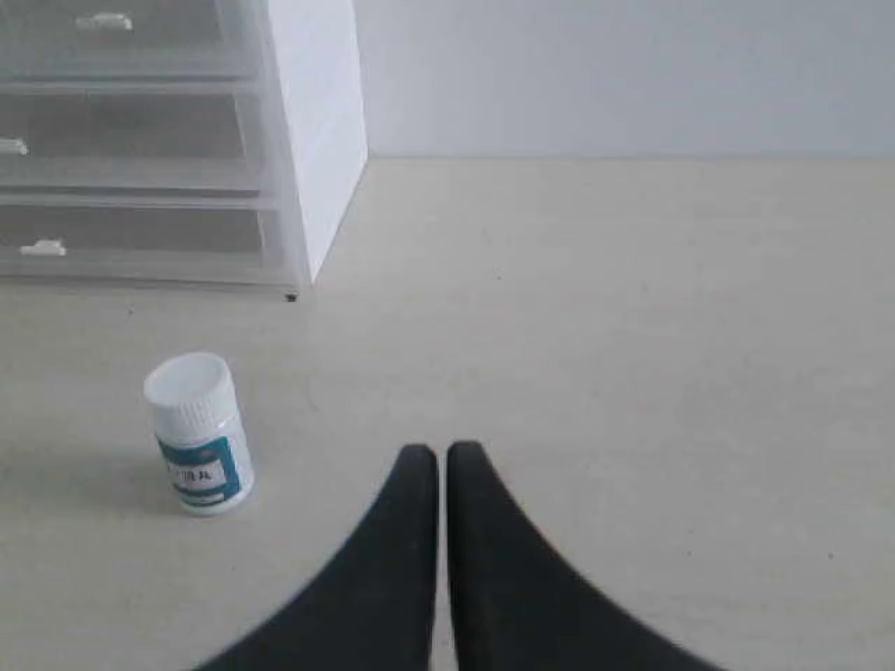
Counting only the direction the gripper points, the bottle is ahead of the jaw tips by 168 millimeters.
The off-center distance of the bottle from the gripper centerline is 108 millimeters left.
